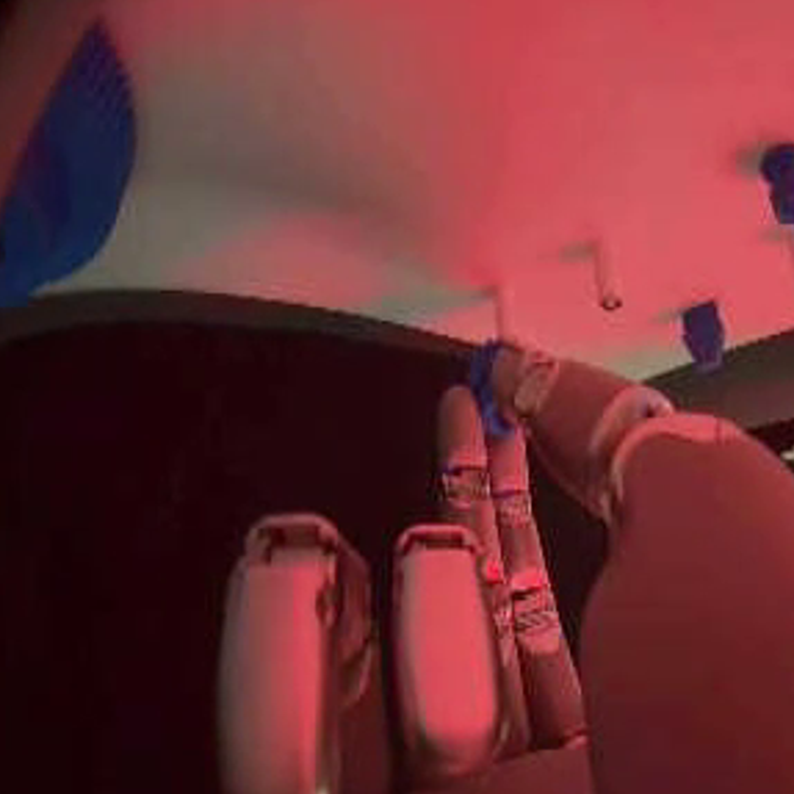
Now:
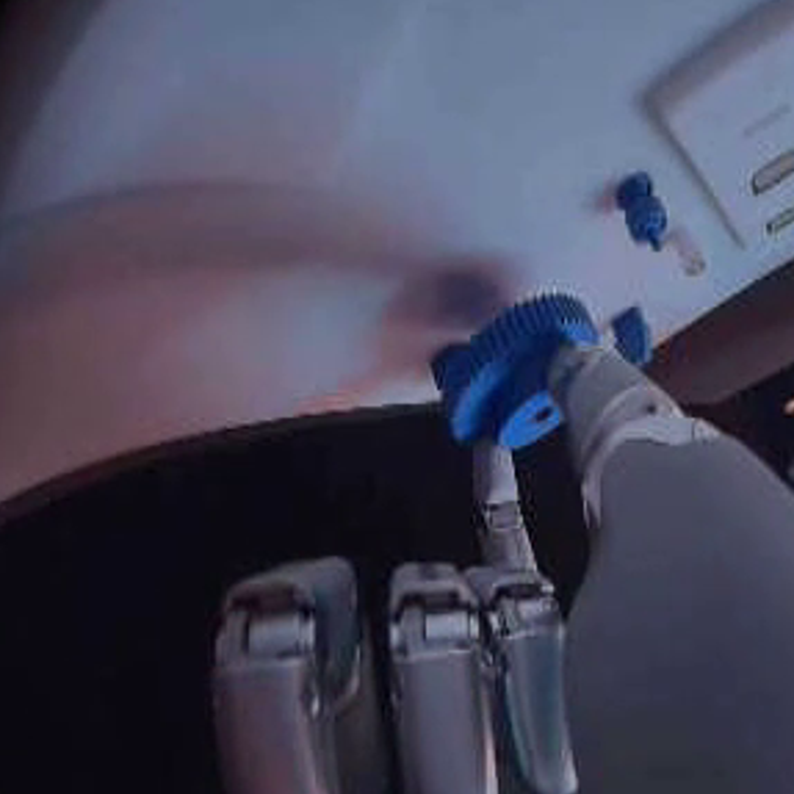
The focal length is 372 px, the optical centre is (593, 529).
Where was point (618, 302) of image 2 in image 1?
[694, 293]
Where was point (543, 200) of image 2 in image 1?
[694, 122]
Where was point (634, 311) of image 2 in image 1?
[708, 307]
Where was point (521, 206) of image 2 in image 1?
[667, 115]
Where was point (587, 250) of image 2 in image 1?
[703, 213]
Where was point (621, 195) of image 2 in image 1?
[769, 161]
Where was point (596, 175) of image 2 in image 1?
[753, 127]
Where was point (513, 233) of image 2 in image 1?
[641, 148]
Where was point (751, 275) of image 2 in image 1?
out of view
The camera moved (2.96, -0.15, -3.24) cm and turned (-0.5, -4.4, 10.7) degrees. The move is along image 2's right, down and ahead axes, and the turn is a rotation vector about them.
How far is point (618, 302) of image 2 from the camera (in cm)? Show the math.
Same point in image 1: (694, 293)
Lens distortion: too large to triangulate
Estimated depth ≈ 18.0 cm
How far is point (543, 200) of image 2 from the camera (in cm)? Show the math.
Same point in image 1: (694, 122)
Lens distortion: too large to triangulate
Estimated depth ≈ 9.8 cm
